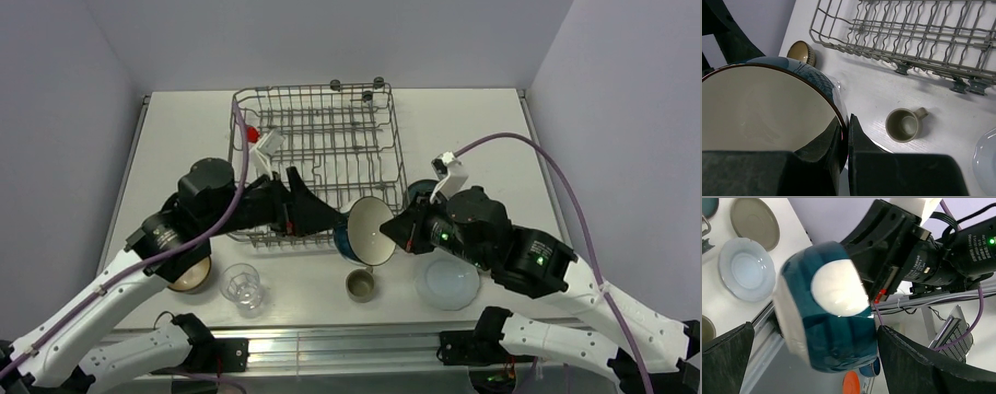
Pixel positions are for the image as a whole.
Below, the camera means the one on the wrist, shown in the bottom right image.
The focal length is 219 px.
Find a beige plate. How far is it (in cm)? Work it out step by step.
Location: (754, 221)
Edges: (730, 208), (779, 232)
Apparent span = sqrt((779 - 730)^2 + (232 - 208)^2) = 55 px
Actual span ≈ 14.0 cm
Distance = focal length * actual span / apparent span = 219 * 14.0 / 55 = 55.7 cm
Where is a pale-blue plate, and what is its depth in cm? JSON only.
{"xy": [746, 269], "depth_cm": 50.5}
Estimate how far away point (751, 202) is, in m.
0.548
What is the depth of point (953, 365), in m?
0.079
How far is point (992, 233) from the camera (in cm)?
20.9
